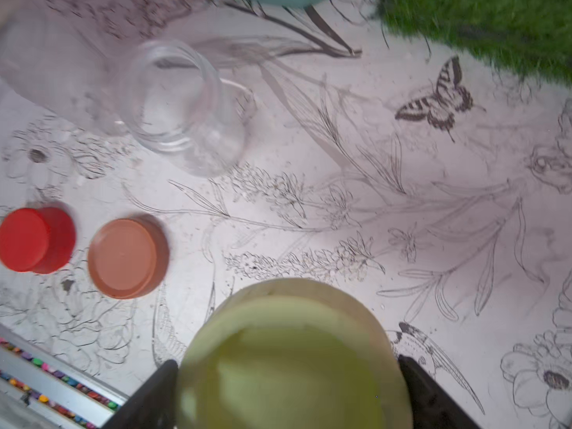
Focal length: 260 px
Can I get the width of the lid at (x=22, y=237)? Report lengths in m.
0.063 m

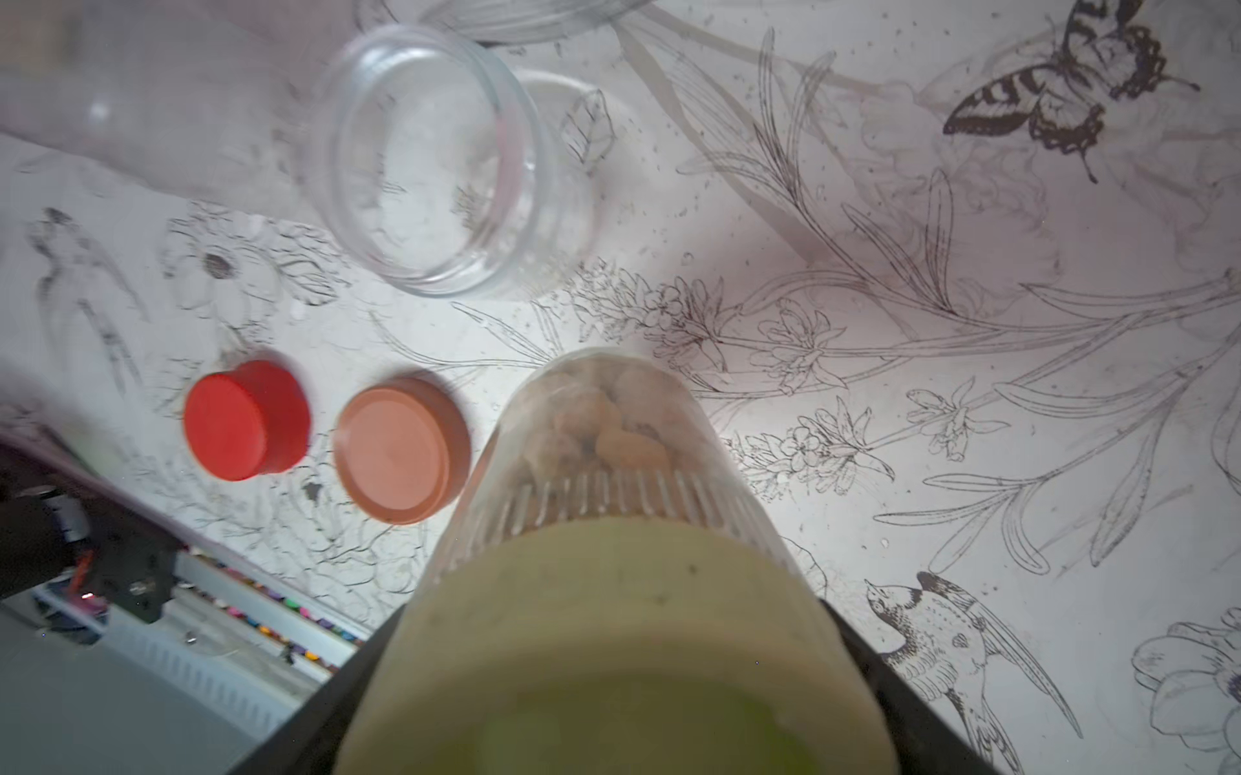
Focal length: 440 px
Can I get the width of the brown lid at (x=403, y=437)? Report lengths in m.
0.085 m

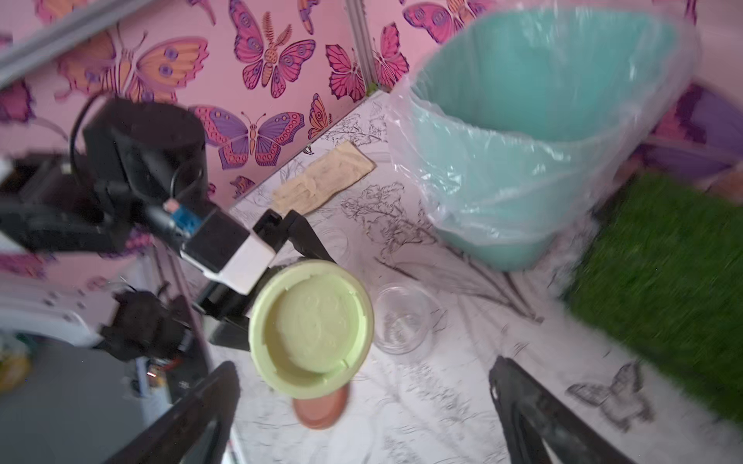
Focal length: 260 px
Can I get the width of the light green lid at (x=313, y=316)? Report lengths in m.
0.081 m

